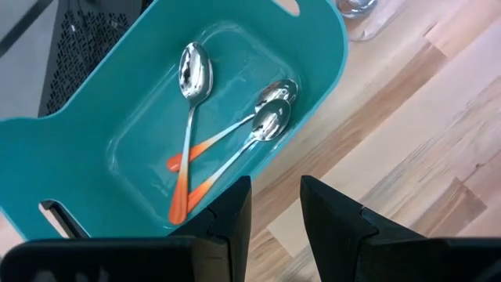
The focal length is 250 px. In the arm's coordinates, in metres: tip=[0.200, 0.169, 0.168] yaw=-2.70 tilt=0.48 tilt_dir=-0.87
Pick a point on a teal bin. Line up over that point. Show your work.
Teal bin: pixel (329, 55)
Going straight down, the gripper lands at: (283, 178)
Offset right in the image ~ 0.039 m
Offset up in the image ~ 0.096 m
Image right, in the arm's axes = (cos(yaw), sin(yaw)) = (cos(-2.70), sin(-2.70)) = (-0.904, -0.427)
Image up, in the arm's axes = (-sin(yaw), cos(yaw)) = (0.427, -0.904)
Move = offset right * image right + offset up * image up = 0.039 * (-0.904, -0.427) + 0.096 * (0.427, -0.904) = (0.006, -0.103) m
Goal = tip + move = (0.200, 0.169) + (0.006, -0.103) = (0.206, 0.066) m
Distance to move = sqrt(0.006**2 + (-0.103)**2) = 0.103 m
Lined up already (within 0.02 m)? 0.103 >= 0.02, so no
